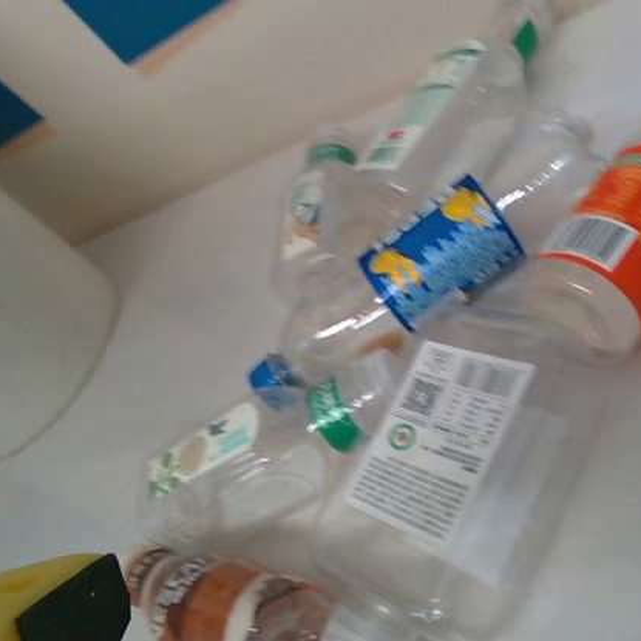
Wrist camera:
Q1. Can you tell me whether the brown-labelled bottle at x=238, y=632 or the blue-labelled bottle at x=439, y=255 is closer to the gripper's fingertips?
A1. the brown-labelled bottle

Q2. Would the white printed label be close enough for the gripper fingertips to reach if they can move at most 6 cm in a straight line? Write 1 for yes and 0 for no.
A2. 0

